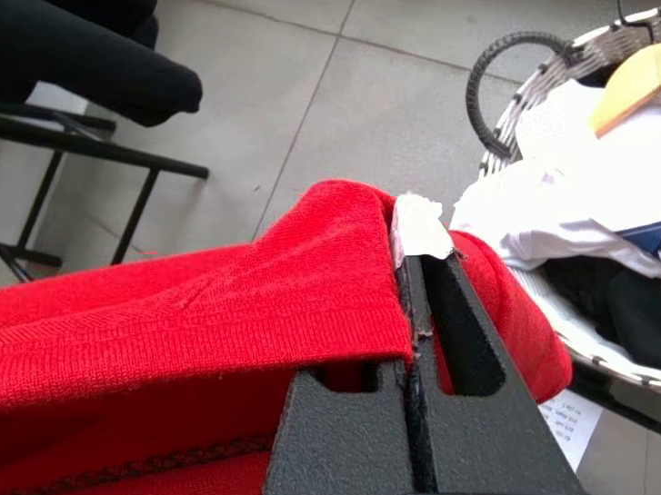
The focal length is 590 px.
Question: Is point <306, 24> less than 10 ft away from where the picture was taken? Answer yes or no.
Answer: Yes.

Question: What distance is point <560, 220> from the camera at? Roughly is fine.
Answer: 2 ft.

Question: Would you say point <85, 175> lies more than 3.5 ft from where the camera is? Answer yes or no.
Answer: Yes.

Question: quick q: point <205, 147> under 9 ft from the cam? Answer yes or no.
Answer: Yes.

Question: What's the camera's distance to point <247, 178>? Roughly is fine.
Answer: 4 ft.

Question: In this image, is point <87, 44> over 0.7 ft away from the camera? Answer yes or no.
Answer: Yes.

